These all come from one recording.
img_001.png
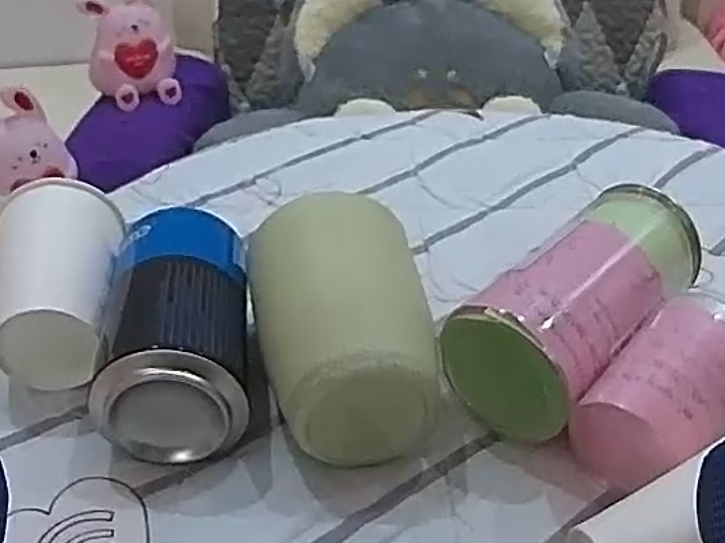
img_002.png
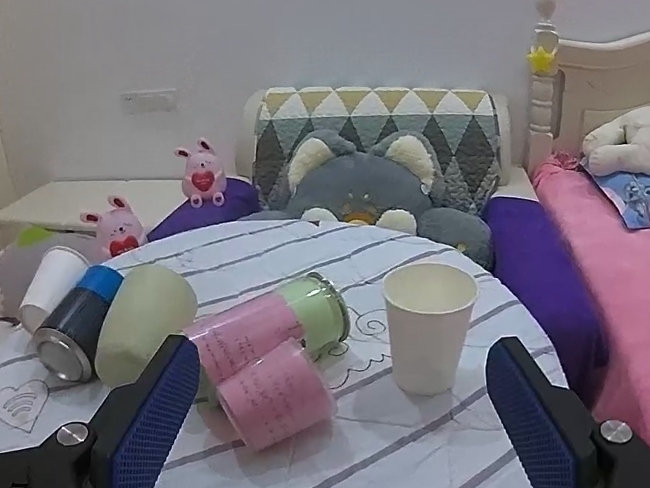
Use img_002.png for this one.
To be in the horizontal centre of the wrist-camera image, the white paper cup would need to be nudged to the left.
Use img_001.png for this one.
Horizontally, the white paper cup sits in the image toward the left.
